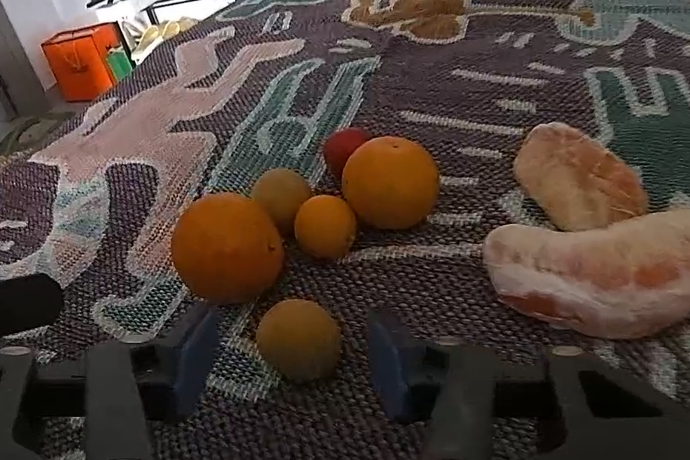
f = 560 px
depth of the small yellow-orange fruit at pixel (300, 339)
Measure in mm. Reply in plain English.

From the lens, the small yellow-orange fruit at pixel (300, 339) is about 164 mm away.

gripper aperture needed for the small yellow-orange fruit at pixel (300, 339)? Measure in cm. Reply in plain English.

Measured across, the small yellow-orange fruit at pixel (300, 339) comes to 2.7 cm.

